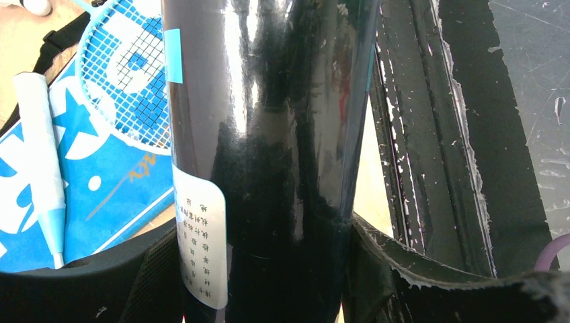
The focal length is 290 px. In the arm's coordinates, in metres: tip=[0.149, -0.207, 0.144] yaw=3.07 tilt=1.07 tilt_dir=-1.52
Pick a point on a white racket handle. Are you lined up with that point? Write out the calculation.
White racket handle: at (42, 161)
Spot straight below the gripper: (274, 213)
Offset right in the picture: about -0.279 m
Offset up in the picture: about 0.062 m
Picture right, in the arm's axes = (cos(yaw), sin(yaw)) = (cos(3.07), sin(3.07)) = (-0.997, 0.072)
Picture up, in the arm's axes = (-sin(yaw), cos(yaw)) = (-0.072, -0.997)
Move = offset right * picture right + offset up * picture up = -0.279 * (-0.997, 0.072) + 0.062 * (-0.072, -0.997) = (0.274, -0.082) m
New position = tip + move = (0.149, -0.207) + (0.274, -0.082) = (0.423, -0.289) m
Length of the move = sqrt(0.274^2 + (-0.082)^2) = 0.286 m
Lined up (within 0.02 m)? 0.286 >= 0.02, so no
